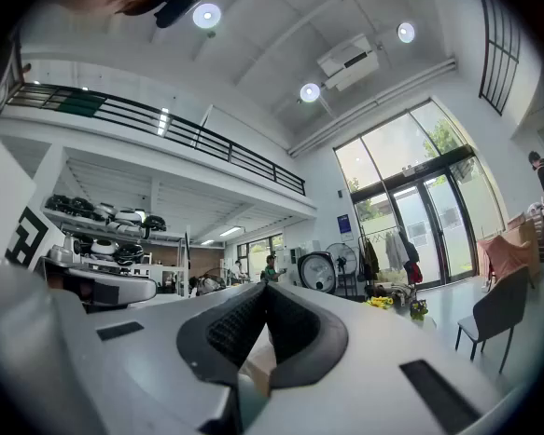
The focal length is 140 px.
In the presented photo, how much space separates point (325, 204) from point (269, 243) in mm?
2791

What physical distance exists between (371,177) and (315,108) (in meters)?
2.915

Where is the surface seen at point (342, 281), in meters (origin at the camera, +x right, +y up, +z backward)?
(1.684, -1.527, -3.000)

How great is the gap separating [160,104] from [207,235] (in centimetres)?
457.4

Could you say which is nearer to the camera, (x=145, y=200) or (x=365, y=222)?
(x=145, y=200)

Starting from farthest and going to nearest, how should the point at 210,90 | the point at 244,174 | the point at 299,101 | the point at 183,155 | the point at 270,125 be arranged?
1. the point at 270,125
2. the point at 299,101
3. the point at 210,90
4. the point at 244,174
5. the point at 183,155

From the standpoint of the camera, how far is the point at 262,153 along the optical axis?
367.0 cm

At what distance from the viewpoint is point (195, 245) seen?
6.232 metres

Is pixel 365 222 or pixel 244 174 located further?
pixel 365 222

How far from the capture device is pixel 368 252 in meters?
2.577

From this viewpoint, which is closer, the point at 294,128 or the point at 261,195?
the point at 261,195

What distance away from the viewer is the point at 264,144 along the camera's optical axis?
3882 mm

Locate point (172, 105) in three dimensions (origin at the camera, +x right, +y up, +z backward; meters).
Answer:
(-2.882, 3.260, -2.908)

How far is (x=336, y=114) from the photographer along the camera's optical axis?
366.0 cm

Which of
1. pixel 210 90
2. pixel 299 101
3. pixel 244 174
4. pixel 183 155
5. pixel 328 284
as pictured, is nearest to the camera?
pixel 328 284

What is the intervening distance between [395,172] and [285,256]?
3.695m

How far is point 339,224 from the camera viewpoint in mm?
3490

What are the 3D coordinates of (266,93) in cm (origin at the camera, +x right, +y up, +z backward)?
(-14.8, 375.9, -345.5)

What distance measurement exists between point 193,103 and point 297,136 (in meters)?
3.629

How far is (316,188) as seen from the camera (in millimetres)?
4170

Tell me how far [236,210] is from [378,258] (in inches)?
141.78

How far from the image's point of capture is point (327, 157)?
4.045 m

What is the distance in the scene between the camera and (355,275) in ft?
9.598
